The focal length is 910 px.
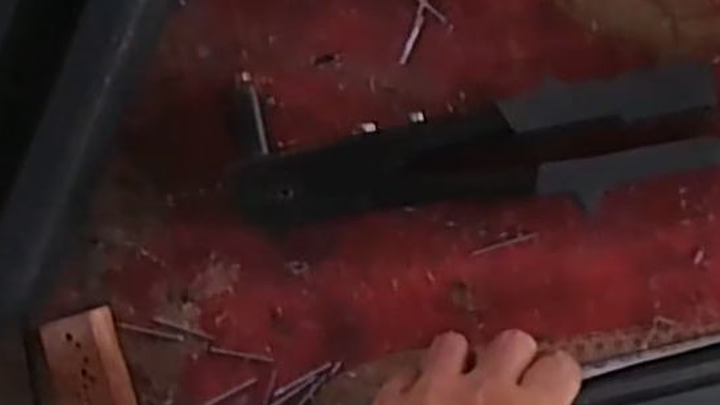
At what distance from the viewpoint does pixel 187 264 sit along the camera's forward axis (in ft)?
1.621

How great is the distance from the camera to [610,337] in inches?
19.34

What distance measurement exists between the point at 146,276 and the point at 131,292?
0.012 m

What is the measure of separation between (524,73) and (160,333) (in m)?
0.242

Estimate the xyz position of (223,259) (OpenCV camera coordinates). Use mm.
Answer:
(-75, 31, 492)

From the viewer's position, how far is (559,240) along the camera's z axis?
491mm

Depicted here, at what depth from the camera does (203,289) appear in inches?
19.45

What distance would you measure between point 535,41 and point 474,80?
38 millimetres

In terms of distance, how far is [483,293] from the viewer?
0.493 meters

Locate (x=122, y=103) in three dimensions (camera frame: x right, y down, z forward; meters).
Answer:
(-0.127, -0.053, 0.482)

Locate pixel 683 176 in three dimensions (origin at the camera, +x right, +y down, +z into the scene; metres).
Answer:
(0.169, -0.013, 0.485)

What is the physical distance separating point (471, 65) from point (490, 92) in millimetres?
17

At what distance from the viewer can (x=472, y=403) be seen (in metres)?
0.404

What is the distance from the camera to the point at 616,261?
48.9 cm

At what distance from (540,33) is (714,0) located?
3.61 inches

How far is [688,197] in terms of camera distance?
48.7 centimetres

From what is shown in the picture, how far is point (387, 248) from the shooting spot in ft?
1.601

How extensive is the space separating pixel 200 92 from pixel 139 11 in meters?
0.053
